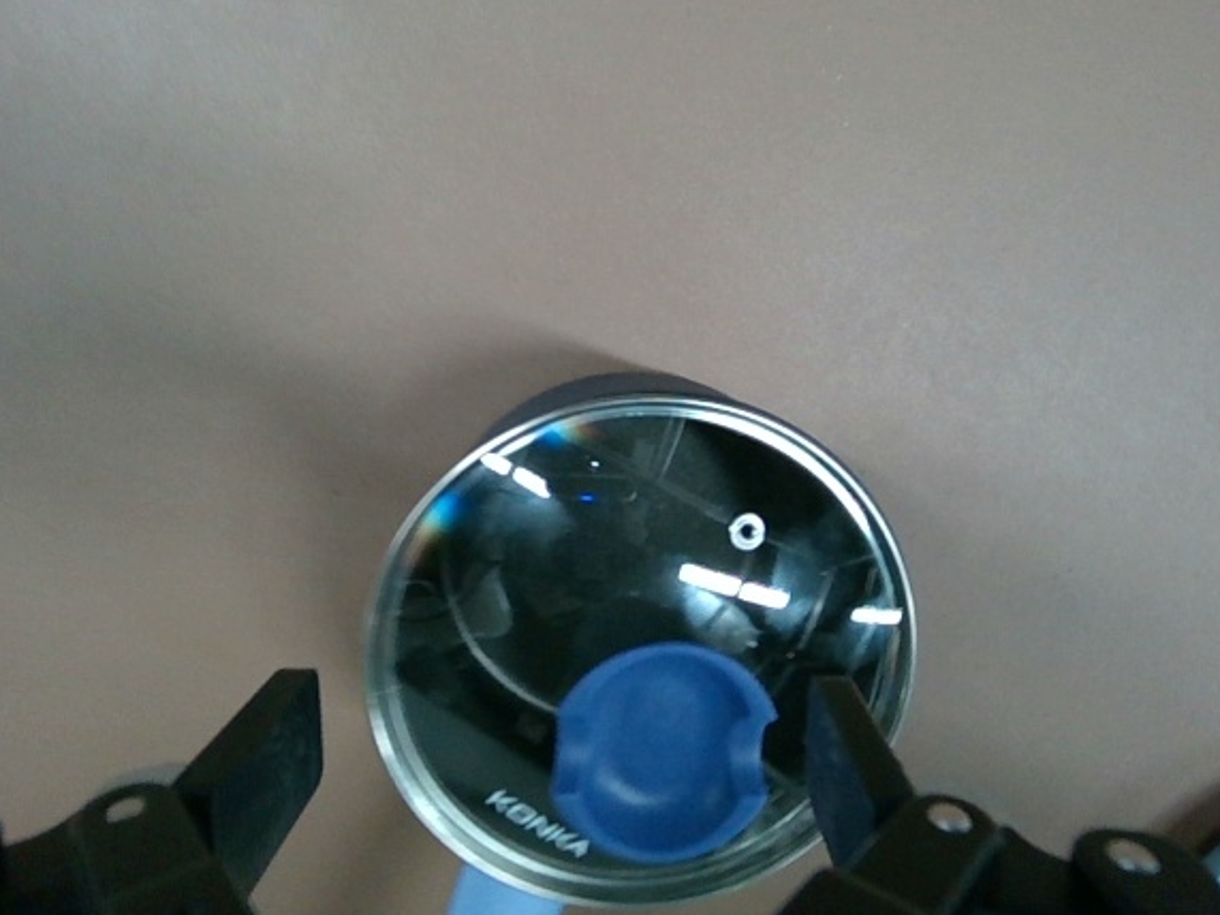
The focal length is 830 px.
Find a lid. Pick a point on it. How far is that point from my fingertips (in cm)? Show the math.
Where the fingertips would meet: at (565, 724), depth ≈ 16.4 cm
Lid: at (622, 520), depth ≈ 29.1 cm
Ahead = object depth − fingertip depth = 29.1 − 16.4 = 12.7 cm
Right of the fingertips ≈ 1.2 cm
Down from the fingertips ≈ -2.4 cm
Straight-line distance = √(ahead² + right² + down²) = √(12.7² + 1.2² + (-2.4)²) = 13.0 cm
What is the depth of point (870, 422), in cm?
33.0
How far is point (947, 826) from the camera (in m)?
0.10
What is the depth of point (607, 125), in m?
0.30
